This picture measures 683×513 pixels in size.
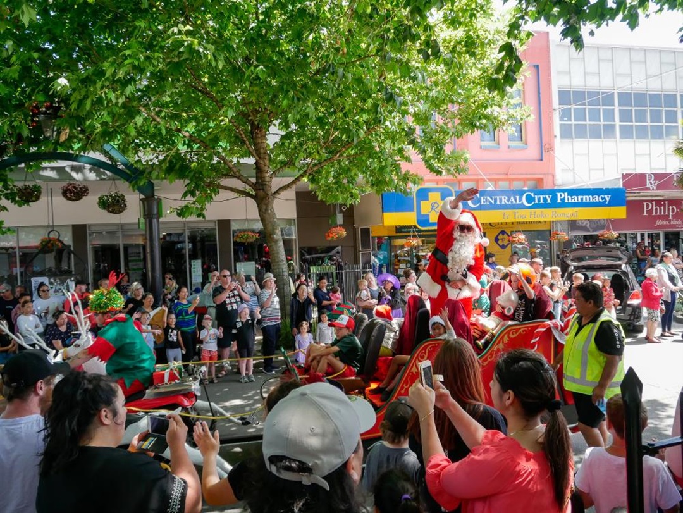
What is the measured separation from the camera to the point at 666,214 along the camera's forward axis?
2273 cm

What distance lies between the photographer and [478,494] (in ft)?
6.84

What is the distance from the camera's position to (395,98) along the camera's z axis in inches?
322

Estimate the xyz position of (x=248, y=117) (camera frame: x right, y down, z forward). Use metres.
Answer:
(-1.72, -2.57, 10.05)

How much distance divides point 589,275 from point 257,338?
27.8ft

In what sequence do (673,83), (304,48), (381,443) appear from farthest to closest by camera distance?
(673,83) > (304,48) > (381,443)

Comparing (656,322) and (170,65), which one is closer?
(170,65)

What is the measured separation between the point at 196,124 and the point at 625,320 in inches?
393

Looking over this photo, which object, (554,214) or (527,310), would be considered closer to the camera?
(527,310)

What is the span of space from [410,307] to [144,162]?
676cm

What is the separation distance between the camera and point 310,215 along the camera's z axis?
17.8 m

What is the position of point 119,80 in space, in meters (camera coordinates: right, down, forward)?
(-3.01, -2.39, 7.38)

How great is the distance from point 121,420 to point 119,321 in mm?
3181

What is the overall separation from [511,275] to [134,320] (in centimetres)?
541

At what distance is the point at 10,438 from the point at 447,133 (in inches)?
392

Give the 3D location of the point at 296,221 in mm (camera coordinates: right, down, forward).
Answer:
(-1451, -1132, 17719)

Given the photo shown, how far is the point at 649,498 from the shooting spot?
276 centimetres

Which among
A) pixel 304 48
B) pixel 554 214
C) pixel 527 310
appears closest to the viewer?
pixel 527 310

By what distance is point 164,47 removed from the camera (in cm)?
785

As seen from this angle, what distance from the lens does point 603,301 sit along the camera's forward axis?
14.9ft

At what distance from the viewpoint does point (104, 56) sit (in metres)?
8.13

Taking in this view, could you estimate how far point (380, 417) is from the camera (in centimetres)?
532

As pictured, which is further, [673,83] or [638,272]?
[673,83]
